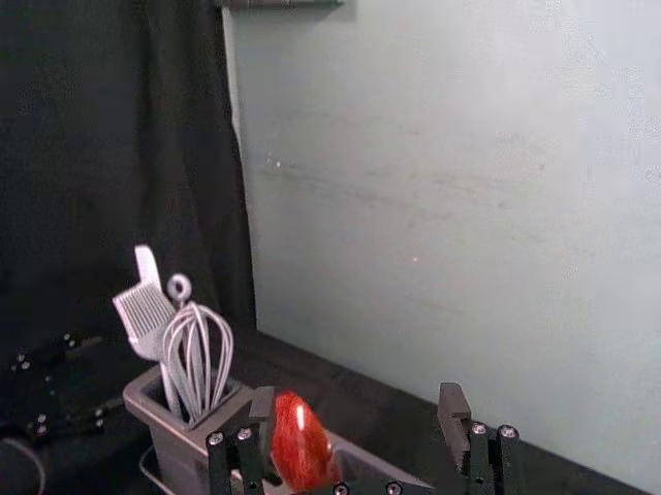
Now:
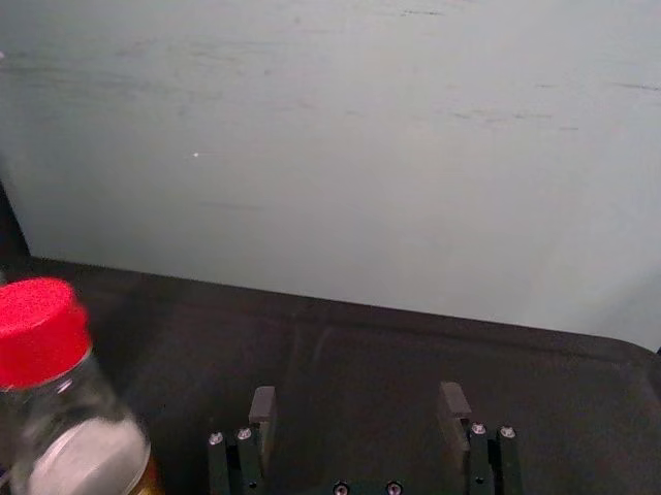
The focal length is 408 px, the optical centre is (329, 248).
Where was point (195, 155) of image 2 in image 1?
[414, 259]
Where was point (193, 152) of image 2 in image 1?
[413, 256]
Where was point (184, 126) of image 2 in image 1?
[411, 235]
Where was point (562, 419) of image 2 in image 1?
out of view
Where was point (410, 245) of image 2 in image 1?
[622, 382]
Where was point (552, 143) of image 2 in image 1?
out of view
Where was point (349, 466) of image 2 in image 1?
out of view
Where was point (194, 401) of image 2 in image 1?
out of view
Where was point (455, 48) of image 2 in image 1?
out of view
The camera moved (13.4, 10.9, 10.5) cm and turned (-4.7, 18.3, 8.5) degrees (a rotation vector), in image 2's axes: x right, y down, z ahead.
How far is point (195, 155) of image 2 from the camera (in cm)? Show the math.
Same point in image 1: (414, 259)
Lens distortion: small
With the camera's turn undone = (414, 259) rotated by (4.7, -18.3, -8.5) degrees = (281, 223)
Disparity in x = 281 - 195 = 86 px
Pixels from centre = 281 - 329 = -48 px
Depth = (focal length × move right - pixels from centre × move ahead) / disparity = (408 × 13.4 - (-48) × 10.5) / 86 = (5467.2 - (-504)) / 86 = 5971.2 / 86 = 69.4 cm
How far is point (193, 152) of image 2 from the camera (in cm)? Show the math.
Same point in image 1: (413, 256)
Lens distortion: small
With the camera's turn undone = (413, 256) rotated by (4.7, -18.3, -8.5) degrees = (280, 220)
Disparity in x = 280 - 193 = 87 px
Pixels from centre = 280 - 329 = -49 px
Depth = (focal length × move right - pixels from centre × move ahead) / disparity = (408 × 13.4 - (-49) × 10.5) / 87 = (5467.2 - (-514.5)) / 87 = 5981.7 / 87 = 68.8 cm
